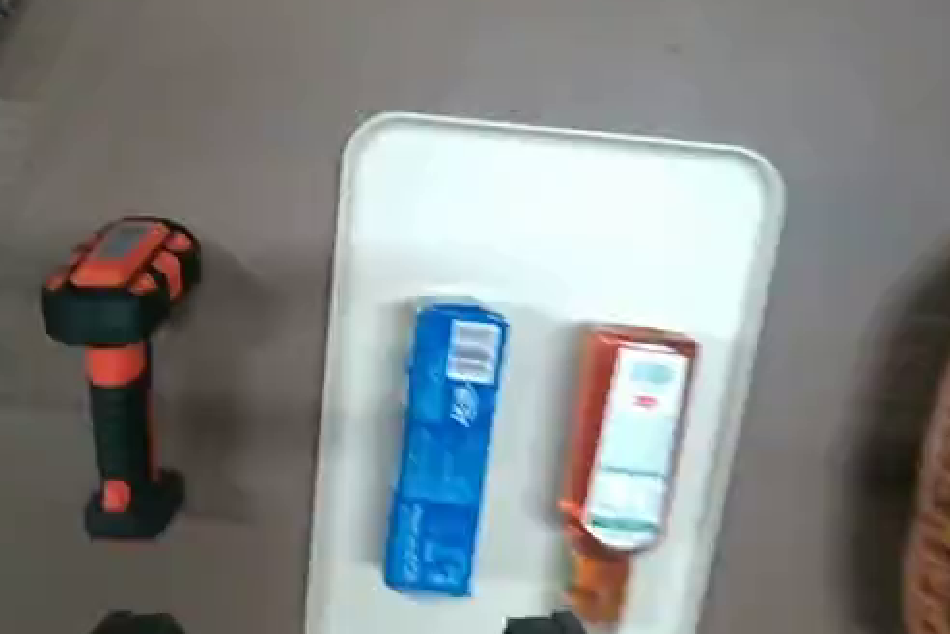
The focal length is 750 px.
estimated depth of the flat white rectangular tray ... 457mm
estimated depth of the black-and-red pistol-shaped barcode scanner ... 422mm
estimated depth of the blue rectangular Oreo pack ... 440mm
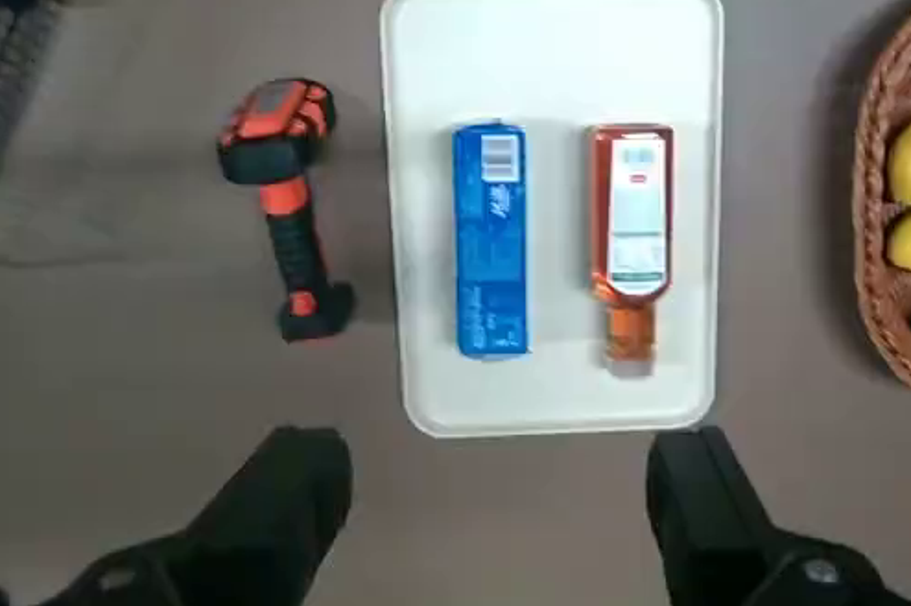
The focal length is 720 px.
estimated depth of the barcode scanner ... 491mm
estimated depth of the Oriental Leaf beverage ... 531mm
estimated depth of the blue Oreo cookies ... 530mm
